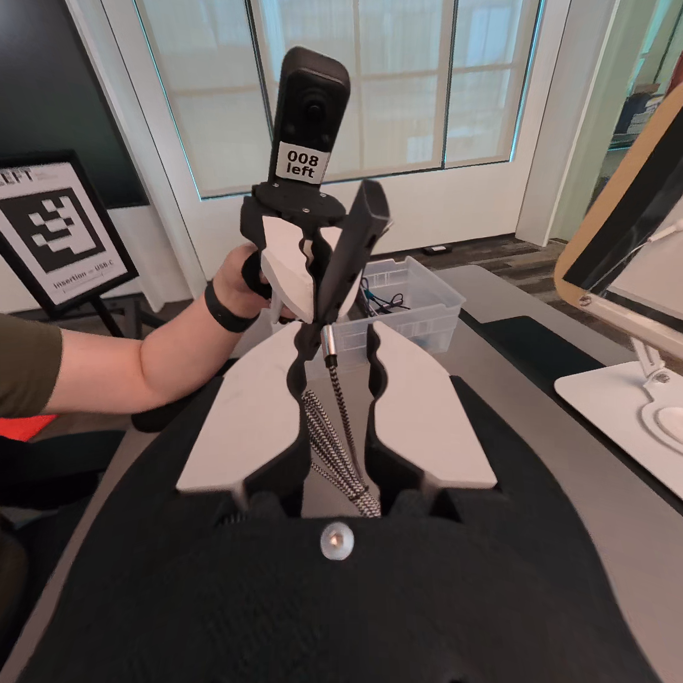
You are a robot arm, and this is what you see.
distance point <447, 146> and the silver plug seen at <327, 344>
Give it in m. Round it.

3.29 m

Estimate the camera's range to the silver plug seen at <327, 344>. Give it in m. Round it.

0.15 m

Would you say point <671, 392> is behind point <549, 237>, depth-wise, from the camera's view? Answer yes or no.

no

What is the depth separation between point <264, 43> and point <447, 146>, the farther of the two in m? Round it.

0.60 m

What's the z-distance of point <231, 504> from the camera in m? Round it.

0.06 m

Taking depth into account, what's the distance between point <549, 237> and point <264, 43> in m? Round it.

3.15 m

Camera distance of point <190, 466> in m? Round it.

0.07 m

Between point <625, 656> and point <190, 466>, what's the distance in m? Round it.

0.08 m

